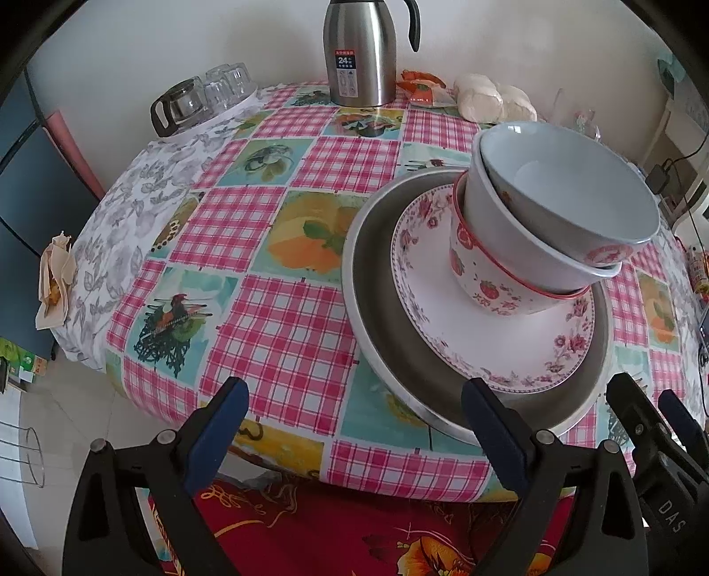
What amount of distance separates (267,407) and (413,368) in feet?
0.39

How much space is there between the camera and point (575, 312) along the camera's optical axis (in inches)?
6.75

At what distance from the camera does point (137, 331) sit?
0.742 feet

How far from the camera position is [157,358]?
0.21 metres

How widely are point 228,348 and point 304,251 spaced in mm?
116

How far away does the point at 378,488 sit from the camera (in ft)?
0.57

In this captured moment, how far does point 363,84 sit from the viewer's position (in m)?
0.35

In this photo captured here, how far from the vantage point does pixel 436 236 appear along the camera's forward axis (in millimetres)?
212

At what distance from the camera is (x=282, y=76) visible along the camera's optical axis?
0.49m

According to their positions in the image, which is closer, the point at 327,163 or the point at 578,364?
the point at 578,364

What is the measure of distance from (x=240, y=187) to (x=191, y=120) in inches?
13.93

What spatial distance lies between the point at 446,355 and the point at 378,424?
74mm

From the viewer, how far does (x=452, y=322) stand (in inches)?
7.07

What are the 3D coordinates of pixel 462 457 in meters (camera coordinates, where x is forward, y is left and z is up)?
(0.168, -0.081, -0.114)

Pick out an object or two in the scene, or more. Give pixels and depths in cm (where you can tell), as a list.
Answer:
- crumpled tissue [56, 279]
- steel thermos [359, 49]
- floral plate [510, 346]: 17.3 cm
- top bowl [572, 191]: 11.4 cm
- strawberry bowl [483, 279]: 14.7 cm
- tray [193, 128]: 40.5 cm

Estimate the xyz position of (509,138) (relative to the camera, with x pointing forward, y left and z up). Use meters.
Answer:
(0.125, -0.097, 0.104)

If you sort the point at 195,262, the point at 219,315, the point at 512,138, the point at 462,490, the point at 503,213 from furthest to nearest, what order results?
the point at 195,262 → the point at 219,315 → the point at 462,490 → the point at 512,138 → the point at 503,213

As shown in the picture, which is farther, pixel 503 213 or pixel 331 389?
pixel 331 389
